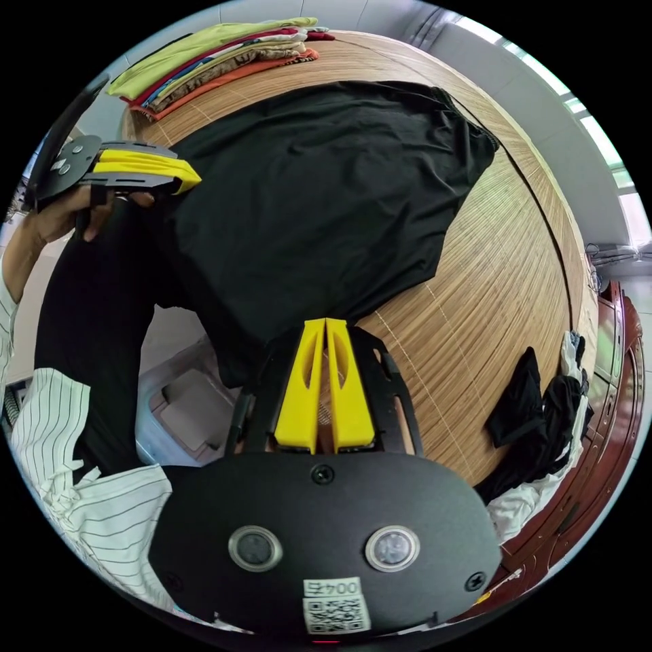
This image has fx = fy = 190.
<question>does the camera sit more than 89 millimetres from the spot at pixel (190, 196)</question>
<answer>yes</answer>
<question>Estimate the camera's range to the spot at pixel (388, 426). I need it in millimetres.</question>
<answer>61</answer>
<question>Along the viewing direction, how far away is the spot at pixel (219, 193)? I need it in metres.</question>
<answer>0.151</answer>
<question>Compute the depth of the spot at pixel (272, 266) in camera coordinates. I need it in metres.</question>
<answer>0.165</answer>
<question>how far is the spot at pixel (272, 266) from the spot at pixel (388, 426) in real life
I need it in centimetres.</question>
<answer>15.7</answer>
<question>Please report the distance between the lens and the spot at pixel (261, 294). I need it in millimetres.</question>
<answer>164</answer>
